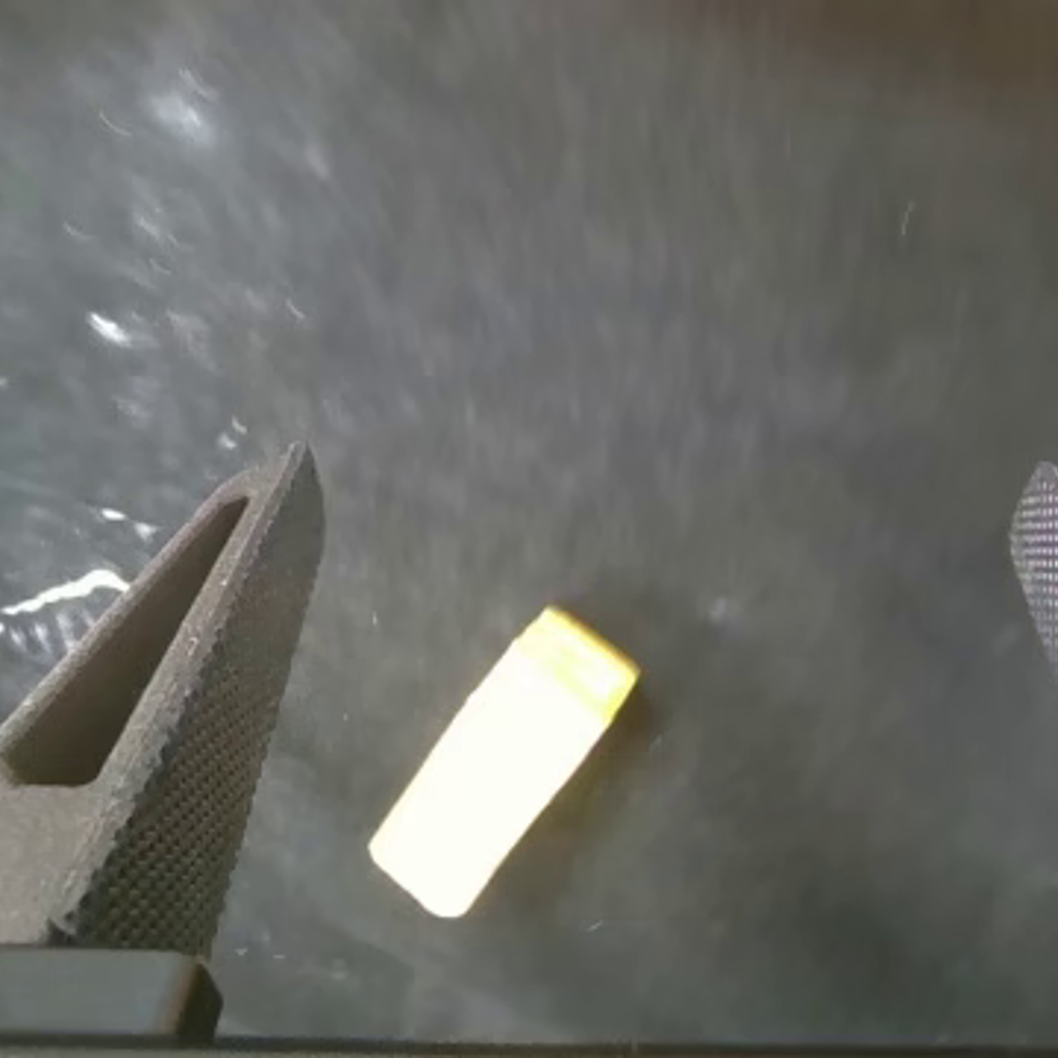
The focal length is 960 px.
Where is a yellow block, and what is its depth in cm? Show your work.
Location: (533, 718)
Endpoints: (403, 887), (595, 638)
Size in the image = sqrt((595 - 403)^2 + (887 - 638)^2) = 314 px
True size ≈ 7.3 cm
Depth = focal length * true size / size in the image = 960 * 7.3 / 314 = 22.3 cm
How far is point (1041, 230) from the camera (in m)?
0.190
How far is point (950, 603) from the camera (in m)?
0.208
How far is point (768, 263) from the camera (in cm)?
20.5
